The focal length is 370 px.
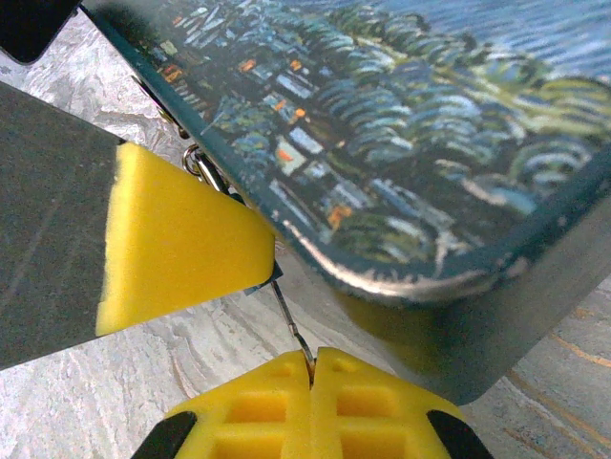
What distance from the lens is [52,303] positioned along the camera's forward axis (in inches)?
2.45

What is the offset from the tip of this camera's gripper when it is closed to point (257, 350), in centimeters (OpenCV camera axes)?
(-2.2, 1.4, 6.0)

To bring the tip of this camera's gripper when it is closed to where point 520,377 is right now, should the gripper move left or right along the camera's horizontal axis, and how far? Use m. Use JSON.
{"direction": "right", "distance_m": 0.061}

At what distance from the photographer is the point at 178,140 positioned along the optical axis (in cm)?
24.8

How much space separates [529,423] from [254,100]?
11.0cm

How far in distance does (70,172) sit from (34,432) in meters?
0.21

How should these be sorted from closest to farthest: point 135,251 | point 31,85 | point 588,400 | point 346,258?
1. point 346,258
2. point 135,251
3. point 588,400
4. point 31,85

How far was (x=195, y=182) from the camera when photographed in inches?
2.97

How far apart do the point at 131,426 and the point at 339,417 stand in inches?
5.98

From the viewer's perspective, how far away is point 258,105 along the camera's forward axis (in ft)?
0.21

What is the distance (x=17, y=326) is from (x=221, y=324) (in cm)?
11.1

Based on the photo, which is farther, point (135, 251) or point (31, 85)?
point (31, 85)

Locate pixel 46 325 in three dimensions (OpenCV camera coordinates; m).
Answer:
(-0.043, 0.016, 0.062)

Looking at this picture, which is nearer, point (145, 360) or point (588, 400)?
point (588, 400)

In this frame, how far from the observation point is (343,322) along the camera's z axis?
0.460 ft

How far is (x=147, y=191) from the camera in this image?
68 mm

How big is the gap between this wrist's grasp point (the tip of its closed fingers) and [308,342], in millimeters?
51

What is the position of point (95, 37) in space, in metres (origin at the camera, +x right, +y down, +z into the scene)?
(-0.241, -0.220, 0.422)

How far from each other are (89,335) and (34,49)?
0.339 ft

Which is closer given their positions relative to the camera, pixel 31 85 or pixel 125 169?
pixel 125 169

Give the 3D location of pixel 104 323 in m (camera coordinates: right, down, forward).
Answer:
(-0.035, 0.016, 0.063)

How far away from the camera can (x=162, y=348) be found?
0.592 feet

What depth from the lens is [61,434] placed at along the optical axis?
192mm

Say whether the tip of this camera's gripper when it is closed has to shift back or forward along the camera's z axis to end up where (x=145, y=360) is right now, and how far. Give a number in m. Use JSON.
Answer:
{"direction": "forward", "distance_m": 0.090}

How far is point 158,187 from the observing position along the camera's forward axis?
6.9 centimetres

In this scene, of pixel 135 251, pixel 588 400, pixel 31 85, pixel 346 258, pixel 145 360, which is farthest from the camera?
pixel 31 85

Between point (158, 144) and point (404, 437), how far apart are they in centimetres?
25.1
